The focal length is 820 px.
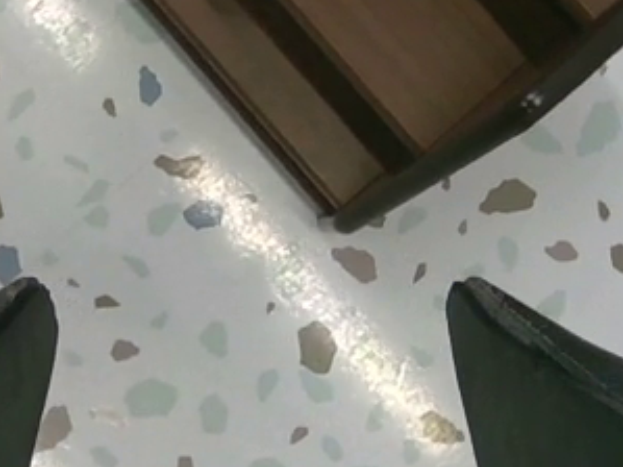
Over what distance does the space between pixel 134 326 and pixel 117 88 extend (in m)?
0.096

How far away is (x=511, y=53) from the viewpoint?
0.260 meters

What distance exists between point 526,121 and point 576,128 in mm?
150

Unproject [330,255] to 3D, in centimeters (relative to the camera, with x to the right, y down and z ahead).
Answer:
(0.7, 0.9, 34.0)

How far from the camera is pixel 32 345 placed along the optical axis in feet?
0.437

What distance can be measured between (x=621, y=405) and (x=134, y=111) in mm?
269

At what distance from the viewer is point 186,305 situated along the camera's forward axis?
0.331 meters

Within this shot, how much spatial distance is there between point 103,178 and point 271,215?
7.0 cm

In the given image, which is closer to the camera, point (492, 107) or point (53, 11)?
point (492, 107)

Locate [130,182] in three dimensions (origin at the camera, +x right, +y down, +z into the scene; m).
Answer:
(-0.074, -0.021, 0.328)

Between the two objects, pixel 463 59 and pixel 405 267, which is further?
pixel 405 267

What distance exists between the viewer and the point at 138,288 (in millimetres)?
328

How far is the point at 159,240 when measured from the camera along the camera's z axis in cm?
32.9

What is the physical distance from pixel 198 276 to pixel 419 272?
91mm

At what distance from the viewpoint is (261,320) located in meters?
0.335

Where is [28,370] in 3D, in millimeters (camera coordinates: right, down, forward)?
(-46, 22, 131)

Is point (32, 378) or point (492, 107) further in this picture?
point (492, 107)

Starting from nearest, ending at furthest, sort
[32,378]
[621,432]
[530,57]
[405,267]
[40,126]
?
[621,432], [32,378], [530,57], [40,126], [405,267]

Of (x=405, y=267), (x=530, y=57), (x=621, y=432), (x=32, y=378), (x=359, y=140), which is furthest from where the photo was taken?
(x=405, y=267)

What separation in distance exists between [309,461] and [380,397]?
1.53 inches

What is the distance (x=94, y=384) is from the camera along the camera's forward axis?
0.325 m

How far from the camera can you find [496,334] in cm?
12.4

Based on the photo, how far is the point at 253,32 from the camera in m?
0.290
